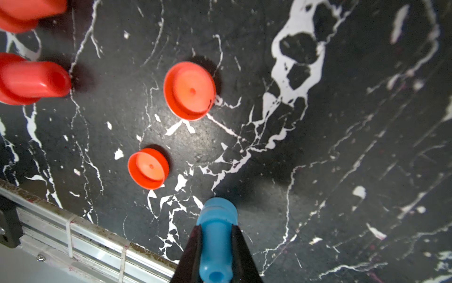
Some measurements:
Before the grasp: does the round red cap at <189, 85> fit within a 1 cm grip aperture?
(1) Yes
(2) No
(2) No
Estimate the camera's range to the smooth blue barrel.
(1) 13.3 cm
(2) 9.1 cm
(3) 6.2 cm
(2) 9.1 cm
